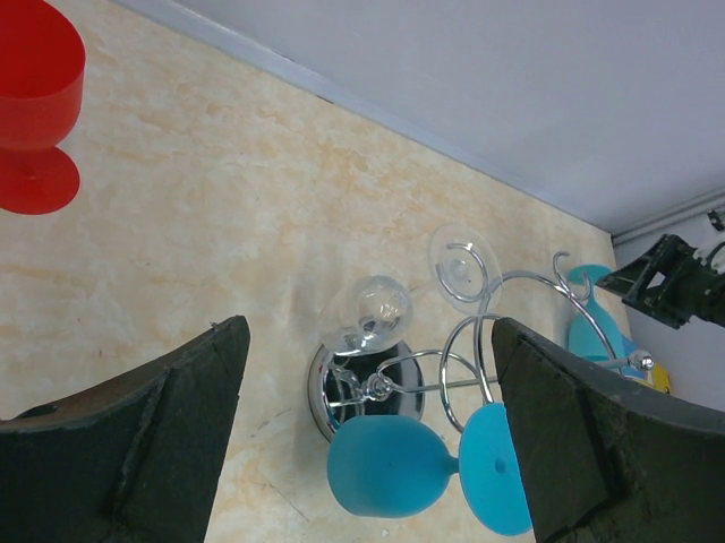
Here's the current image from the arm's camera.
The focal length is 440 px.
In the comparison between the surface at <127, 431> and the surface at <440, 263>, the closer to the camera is the surface at <127, 431>.
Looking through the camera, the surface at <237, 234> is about 48.2cm away.
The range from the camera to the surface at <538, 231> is 80.6cm.
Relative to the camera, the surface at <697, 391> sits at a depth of 81.0cm.
